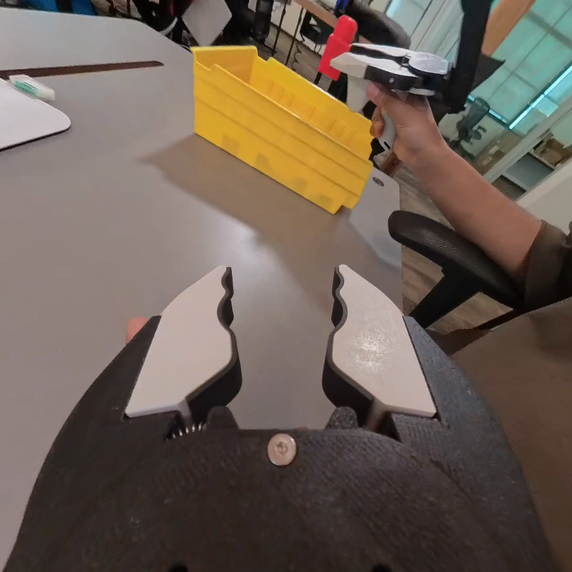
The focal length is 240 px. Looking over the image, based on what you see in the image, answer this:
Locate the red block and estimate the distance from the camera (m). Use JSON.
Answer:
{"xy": [337, 46], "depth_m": 0.320}

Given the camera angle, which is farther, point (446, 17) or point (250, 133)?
point (446, 17)

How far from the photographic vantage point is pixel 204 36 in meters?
2.405

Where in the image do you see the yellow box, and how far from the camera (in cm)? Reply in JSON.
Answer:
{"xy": [278, 124], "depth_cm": 33.3}

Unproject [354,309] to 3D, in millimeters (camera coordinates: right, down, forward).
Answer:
(27, 9, 94)

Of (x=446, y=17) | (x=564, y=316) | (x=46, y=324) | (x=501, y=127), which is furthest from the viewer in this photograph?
(x=501, y=127)

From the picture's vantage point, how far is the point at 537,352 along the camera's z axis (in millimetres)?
233

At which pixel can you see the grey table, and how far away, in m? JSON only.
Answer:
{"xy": [108, 216], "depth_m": 0.239}

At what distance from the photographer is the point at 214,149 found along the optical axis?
0.386 meters

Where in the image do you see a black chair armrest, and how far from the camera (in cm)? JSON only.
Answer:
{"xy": [449, 256], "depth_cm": 32.8}

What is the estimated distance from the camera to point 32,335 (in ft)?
0.534

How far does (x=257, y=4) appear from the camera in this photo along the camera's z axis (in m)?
2.392

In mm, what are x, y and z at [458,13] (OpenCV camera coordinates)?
(2782, -4406, 3881)

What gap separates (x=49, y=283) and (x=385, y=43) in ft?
5.780

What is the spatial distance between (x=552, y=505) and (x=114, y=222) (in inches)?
16.32

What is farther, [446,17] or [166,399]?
[446,17]

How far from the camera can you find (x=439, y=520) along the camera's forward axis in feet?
0.135

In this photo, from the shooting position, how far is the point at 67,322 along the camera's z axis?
6.90 inches

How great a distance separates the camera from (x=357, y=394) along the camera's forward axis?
0.066m

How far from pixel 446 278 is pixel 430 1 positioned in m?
6.774

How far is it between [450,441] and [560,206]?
337.7 cm
